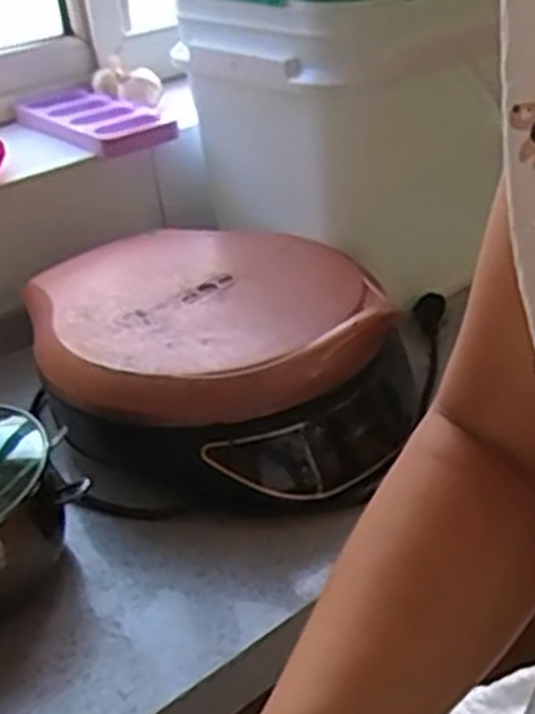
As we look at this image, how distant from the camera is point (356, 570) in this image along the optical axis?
13.02 inches

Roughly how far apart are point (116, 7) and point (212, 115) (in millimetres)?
346

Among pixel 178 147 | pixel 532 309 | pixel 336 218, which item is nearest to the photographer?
pixel 532 309

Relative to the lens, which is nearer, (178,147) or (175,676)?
(175,676)

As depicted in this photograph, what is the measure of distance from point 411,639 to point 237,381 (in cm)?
40.8

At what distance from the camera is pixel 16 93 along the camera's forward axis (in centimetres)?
120.0

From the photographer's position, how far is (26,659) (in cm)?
65.0

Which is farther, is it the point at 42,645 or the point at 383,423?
the point at 383,423

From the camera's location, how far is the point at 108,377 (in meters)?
0.758

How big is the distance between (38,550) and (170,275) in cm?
30.8

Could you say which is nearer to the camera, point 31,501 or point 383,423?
point 31,501

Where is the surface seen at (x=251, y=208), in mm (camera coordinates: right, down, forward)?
(-19, -185, 1131)

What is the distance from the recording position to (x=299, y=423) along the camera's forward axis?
753mm

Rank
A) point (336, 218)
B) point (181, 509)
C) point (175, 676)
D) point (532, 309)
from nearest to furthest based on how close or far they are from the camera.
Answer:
point (532, 309) → point (175, 676) → point (181, 509) → point (336, 218)

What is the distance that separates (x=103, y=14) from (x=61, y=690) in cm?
96.8

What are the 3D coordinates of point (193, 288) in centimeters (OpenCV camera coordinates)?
(-7.0, -6.4, 86.0)

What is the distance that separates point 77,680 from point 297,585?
17.3 cm

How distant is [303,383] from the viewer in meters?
0.699

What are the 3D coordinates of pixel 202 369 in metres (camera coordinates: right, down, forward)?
(-0.052, 0.011, 0.730)

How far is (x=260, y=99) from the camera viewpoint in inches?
42.73

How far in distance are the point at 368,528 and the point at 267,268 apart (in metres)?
0.546

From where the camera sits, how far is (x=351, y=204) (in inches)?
37.49

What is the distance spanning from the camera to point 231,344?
0.763m
